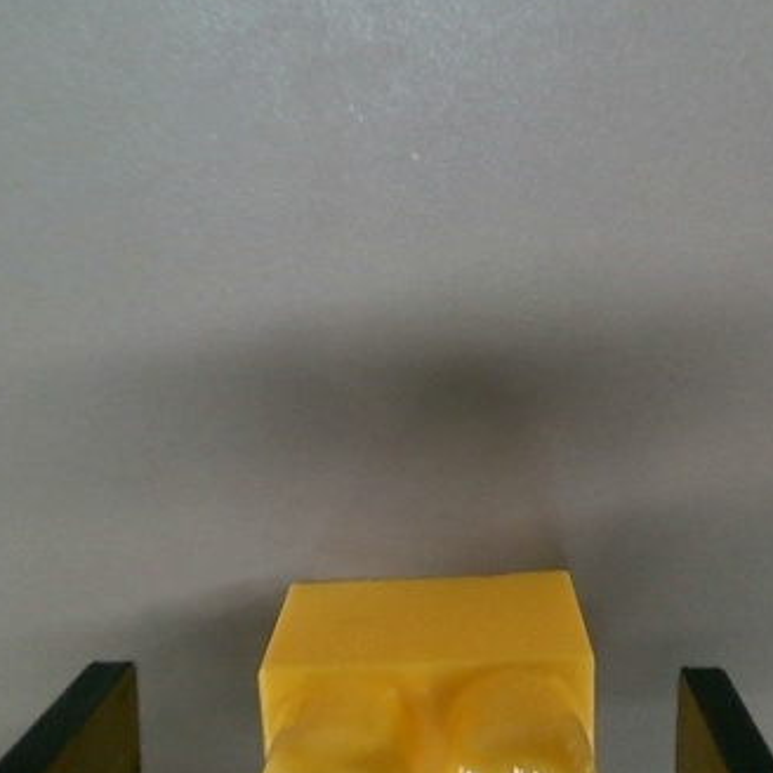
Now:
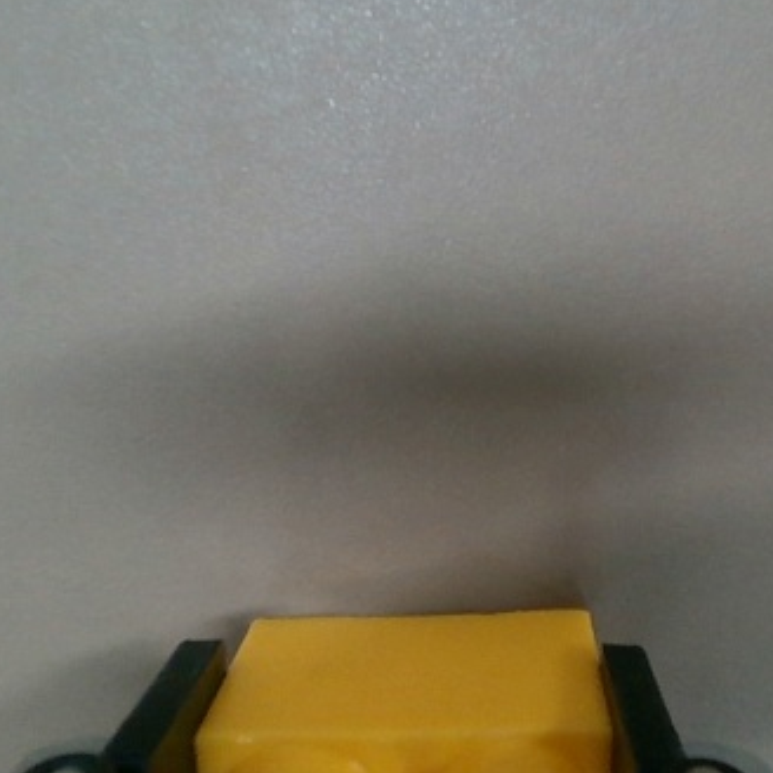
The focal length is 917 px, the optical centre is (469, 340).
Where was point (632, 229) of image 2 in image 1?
[647, 280]
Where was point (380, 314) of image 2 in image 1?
[436, 330]
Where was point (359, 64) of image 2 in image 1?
[440, 127]
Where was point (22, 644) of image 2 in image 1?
[108, 578]
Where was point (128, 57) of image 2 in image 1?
[253, 103]
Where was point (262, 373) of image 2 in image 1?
[334, 370]
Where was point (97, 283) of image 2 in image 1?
[206, 284]
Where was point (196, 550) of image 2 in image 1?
[263, 511]
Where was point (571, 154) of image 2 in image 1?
[604, 215]
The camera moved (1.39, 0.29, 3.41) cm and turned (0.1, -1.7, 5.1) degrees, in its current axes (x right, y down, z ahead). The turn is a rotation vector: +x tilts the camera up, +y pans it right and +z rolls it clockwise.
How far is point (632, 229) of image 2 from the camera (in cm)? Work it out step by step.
Match in image 1: (647, 280)
Lens distortion: small
Corrected for the turn = (647, 280) rotated by (-0.1, 1.7, -5.1) degrees = (669, 264)
Disparity in x = 669 - 632 = 37 px
Pixels from centre = 669 - 469 = 200 px
Depth = (focal length * move right - pixels from centre * move ahead) / disparity = (917 * 1.39 - 200 * 3.41) / 37 = (1274.63 - 682) / 37 = 592.63 / 37 = 16.0 cm
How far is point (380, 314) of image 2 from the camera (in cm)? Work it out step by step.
Match in image 1: (436, 330)
Lens distortion: small
Corrected for the turn = (436, 330) rotated by (-0.1, 1.7, -5.1) degrees = (463, 333)
Disparity in x = 463 - 380 = 83 px
Pixels from centre = 463 - 469 = -6 px
Depth = (focal length * move right - pixels from centre * move ahead) / disparity = (917 * 1.39 - (-6) * 3.41) / 83 = (1274.63 - (-20.46)) / 83 = 1295.09 / 83 = 15.6 cm
